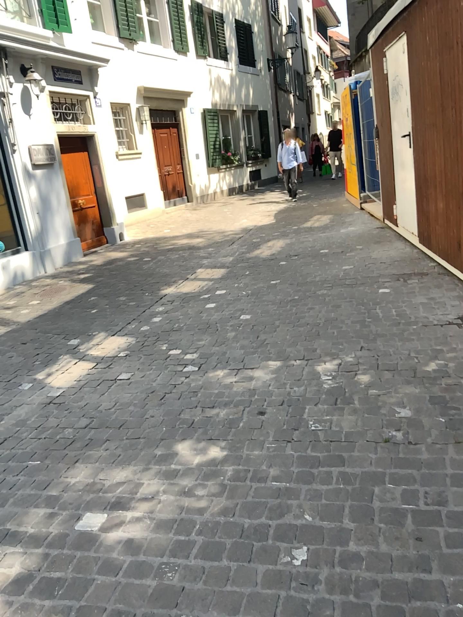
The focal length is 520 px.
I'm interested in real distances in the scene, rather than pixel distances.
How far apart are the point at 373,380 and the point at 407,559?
1.30 m

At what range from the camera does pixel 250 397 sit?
2.94 metres

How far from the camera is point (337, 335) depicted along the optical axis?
3648 millimetres

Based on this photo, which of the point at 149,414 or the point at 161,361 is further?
the point at 161,361

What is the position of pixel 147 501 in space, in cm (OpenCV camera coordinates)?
(-36, 81, 216)

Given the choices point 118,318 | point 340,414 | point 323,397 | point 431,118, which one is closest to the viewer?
point 340,414

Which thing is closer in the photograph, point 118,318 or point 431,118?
point 431,118

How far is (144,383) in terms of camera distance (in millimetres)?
3379

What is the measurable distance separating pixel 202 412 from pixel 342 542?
4.07ft

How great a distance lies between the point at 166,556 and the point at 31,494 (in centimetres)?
86

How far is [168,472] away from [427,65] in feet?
12.4

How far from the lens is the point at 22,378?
375 centimetres

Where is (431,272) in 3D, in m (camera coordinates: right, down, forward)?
(1.85, -0.32, 4.81)

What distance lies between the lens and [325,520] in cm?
188

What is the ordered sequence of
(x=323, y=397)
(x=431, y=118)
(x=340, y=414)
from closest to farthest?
1. (x=340, y=414)
2. (x=323, y=397)
3. (x=431, y=118)

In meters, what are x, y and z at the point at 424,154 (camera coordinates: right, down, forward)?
(1.71, -1.35, 4.59)

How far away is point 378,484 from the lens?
2033 mm

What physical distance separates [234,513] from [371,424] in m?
0.84

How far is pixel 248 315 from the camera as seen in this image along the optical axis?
4.40m

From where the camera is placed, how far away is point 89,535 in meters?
2.02

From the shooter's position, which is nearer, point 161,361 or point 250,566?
point 250,566

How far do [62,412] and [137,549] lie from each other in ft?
4.72

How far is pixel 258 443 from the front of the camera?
246cm
